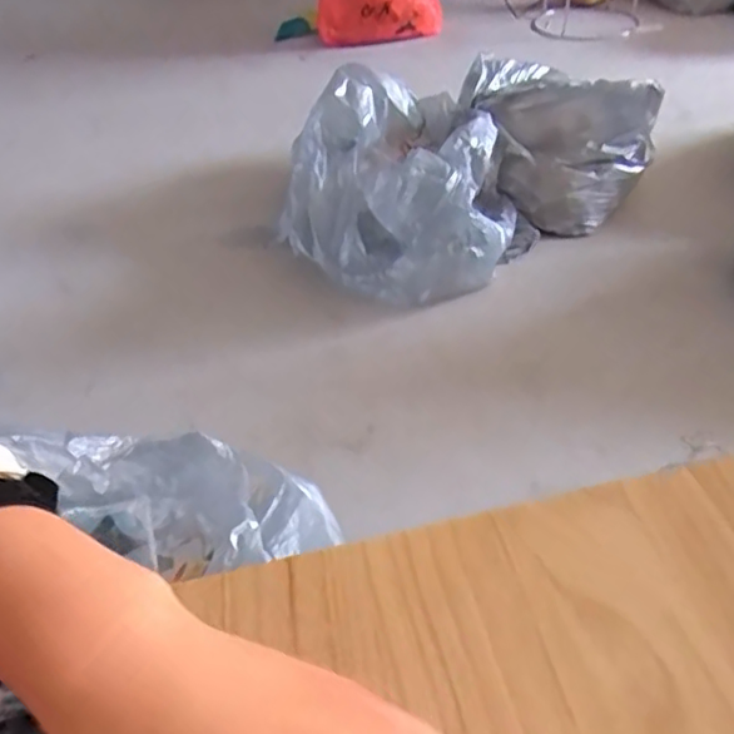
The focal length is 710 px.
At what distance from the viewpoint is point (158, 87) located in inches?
91.96

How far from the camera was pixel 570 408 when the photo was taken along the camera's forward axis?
1.069 meters

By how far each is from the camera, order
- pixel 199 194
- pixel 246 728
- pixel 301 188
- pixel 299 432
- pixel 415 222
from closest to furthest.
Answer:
pixel 246 728 → pixel 299 432 → pixel 415 222 → pixel 301 188 → pixel 199 194

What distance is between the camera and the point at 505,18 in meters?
2.368

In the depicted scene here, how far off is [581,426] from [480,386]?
0.563ft

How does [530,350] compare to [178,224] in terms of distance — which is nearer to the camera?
[530,350]

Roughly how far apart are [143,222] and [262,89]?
3.205 feet

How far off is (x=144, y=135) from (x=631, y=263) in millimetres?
1571

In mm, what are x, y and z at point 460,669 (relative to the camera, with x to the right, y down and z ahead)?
(38, 122, 287)

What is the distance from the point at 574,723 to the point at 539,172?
4.116ft

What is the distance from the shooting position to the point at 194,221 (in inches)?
62.82

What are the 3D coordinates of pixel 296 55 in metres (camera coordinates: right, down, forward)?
(-0.230, -1.012, 2.311)

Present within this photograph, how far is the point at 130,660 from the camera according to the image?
0.641 ft

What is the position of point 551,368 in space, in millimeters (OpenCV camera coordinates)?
(298, 3, 1147)

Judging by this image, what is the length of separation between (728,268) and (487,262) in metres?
0.430

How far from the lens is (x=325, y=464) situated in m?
1.044

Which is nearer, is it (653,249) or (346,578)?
(346,578)

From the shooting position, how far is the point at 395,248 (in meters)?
1.349

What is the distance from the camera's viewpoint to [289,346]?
125.2 cm

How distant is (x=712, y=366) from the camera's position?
111.2cm

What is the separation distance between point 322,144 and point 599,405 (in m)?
0.766

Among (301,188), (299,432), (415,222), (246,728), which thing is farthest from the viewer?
(301,188)

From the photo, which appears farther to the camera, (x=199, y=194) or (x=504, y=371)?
(x=199, y=194)
